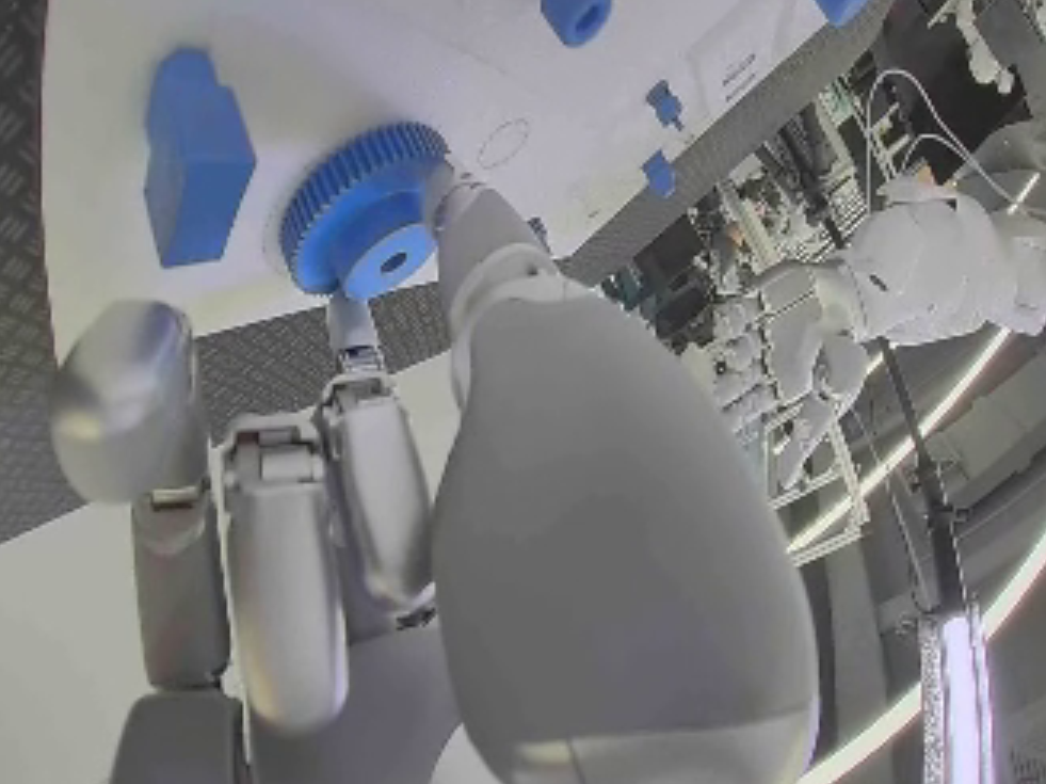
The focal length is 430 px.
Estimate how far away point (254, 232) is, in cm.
11.4
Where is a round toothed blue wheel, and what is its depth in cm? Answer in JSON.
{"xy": [356, 225], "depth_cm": 11.8}
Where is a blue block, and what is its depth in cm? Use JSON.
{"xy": [203, 158], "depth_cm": 5.3}
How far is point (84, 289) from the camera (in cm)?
8.6
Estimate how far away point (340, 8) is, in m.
0.070
